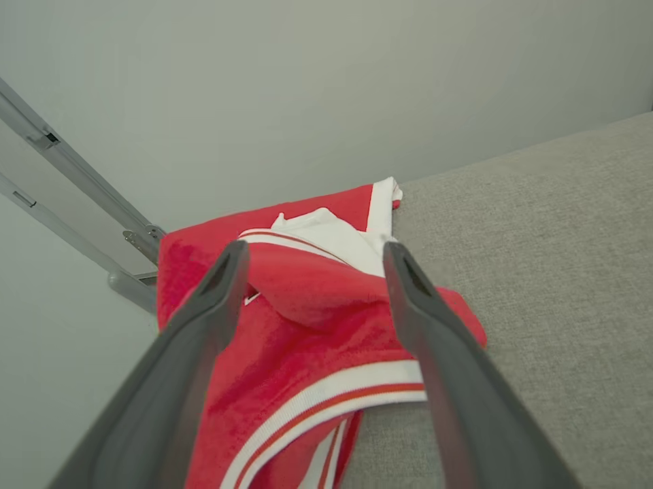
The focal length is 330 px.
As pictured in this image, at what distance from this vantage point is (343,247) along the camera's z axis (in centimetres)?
21.7

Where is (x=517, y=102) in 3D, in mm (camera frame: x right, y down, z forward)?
(291, -217, 516)

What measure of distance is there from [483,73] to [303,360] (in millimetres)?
506

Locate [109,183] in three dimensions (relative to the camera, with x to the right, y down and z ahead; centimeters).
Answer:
(-44.3, -12.4, 64.0)

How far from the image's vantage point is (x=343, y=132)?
0.556 meters

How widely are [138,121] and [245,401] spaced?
56.0 centimetres

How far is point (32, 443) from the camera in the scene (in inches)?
17.51

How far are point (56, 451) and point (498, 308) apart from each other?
0.645 meters

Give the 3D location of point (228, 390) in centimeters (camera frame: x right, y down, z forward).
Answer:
(-4.5, 6.8, 15.4)

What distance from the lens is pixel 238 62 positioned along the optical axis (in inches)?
18.74

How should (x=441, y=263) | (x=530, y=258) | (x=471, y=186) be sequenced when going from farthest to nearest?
(x=471, y=186) > (x=441, y=263) > (x=530, y=258)

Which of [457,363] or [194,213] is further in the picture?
[194,213]

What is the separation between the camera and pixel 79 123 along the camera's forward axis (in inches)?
21.38

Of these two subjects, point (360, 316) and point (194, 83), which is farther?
point (194, 83)

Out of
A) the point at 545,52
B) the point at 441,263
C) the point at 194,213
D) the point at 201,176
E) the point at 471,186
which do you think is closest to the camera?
the point at 441,263

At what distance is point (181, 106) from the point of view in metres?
0.525

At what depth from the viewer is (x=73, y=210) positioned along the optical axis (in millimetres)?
583

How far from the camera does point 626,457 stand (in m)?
0.140

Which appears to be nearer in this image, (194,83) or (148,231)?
(194,83)

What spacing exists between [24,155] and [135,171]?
0.583 feet

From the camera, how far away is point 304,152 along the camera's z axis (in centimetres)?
58.6

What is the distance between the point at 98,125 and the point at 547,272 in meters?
0.672

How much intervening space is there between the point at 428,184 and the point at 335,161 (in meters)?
0.308
